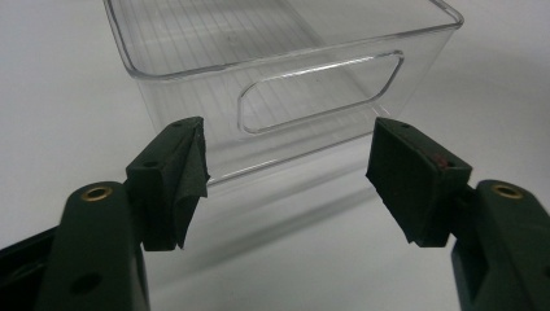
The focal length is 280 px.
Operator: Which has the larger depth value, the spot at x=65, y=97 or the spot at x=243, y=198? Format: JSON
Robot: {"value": "spot at x=65, y=97"}
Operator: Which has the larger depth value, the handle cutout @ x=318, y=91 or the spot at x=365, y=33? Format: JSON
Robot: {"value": "spot at x=365, y=33"}
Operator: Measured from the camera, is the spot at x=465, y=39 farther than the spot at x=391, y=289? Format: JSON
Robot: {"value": true}
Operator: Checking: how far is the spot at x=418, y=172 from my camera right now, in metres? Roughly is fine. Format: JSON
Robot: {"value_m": 0.08}
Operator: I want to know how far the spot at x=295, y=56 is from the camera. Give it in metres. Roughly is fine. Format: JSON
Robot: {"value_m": 0.11}
